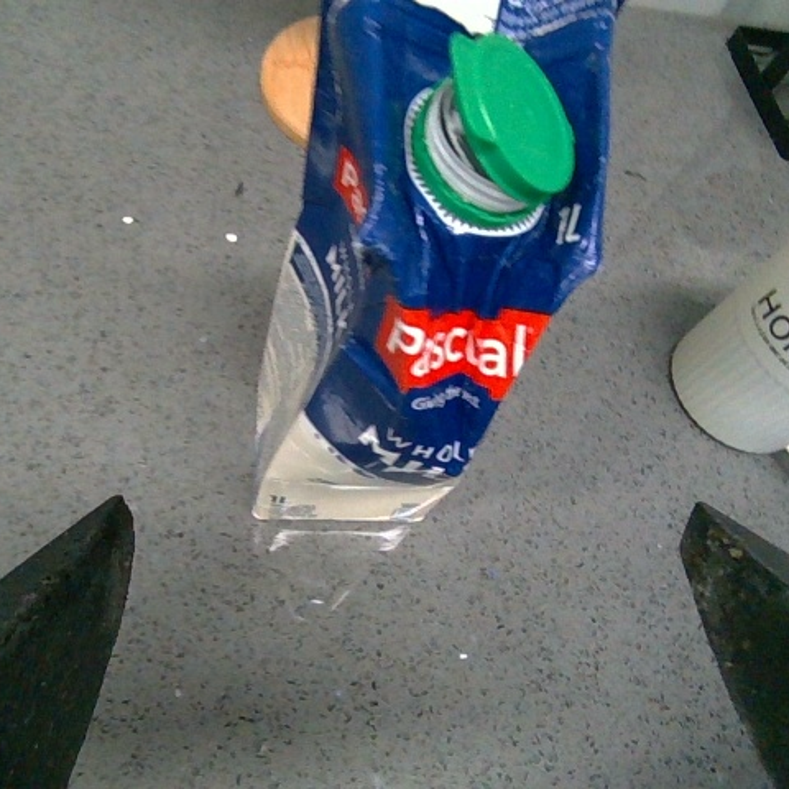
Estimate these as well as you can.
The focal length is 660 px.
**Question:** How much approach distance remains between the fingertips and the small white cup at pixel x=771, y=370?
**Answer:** ~176mm

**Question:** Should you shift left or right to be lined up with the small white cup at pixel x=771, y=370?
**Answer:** right

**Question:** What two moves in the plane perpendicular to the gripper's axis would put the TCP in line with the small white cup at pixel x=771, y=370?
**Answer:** 180mm to the right / 60mm down

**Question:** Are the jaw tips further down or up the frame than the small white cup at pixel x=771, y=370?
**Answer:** down

